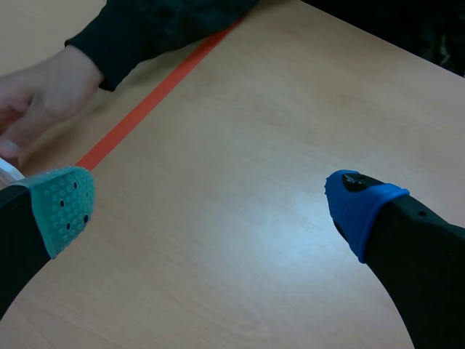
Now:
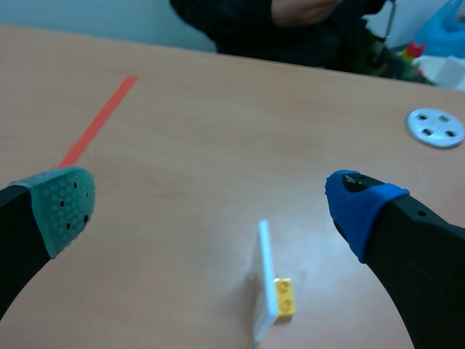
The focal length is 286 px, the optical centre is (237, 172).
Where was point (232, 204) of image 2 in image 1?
[320, 146]
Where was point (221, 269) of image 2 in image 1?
[305, 193]
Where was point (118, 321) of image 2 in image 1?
[220, 207]
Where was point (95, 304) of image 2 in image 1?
[202, 188]
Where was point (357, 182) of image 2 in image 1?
on the gripper
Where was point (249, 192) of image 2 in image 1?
[336, 140]
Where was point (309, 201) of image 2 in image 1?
[383, 163]
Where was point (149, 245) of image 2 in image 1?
[249, 157]
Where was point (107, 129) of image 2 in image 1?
[219, 49]
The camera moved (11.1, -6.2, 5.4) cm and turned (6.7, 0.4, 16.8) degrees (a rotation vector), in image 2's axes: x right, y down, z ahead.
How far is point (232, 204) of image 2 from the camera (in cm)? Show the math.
In image 1: (320, 146)
Lens distortion: small
Corrected for the turn = (320, 146) rotated by (-6.7, -0.4, -16.8) degrees = (311, 157)
Parallax in x = 311 − 232 = 79 px
Pixels from centre = 311 − 237 = 74 px
Depth = (focal length × move right − pixels from centre × move ahead) / parallax = (286 × 11.1 − 74 × 5.4) / 79 = (3174.6 − 399.6) / 79 = 2775 / 79 = 35.1 cm
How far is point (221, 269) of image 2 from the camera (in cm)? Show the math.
In image 1: (305, 193)
Lens distortion: small
Corrected for the turn = (305, 193) rotated by (-6.7, -0.4, -16.8) degrees = (312, 206)
Parallax in x = 312 − 221 = 91 px
Pixels from centre = 312 − 237 = 75 px
Depth = (focal length × move right − pixels from centre × move ahead) / parallax = (286 × 11.1 − 75 × 5.4) / 91 = (3174.6 − 405) / 91 = 2769.6 / 91 = 30.4 cm
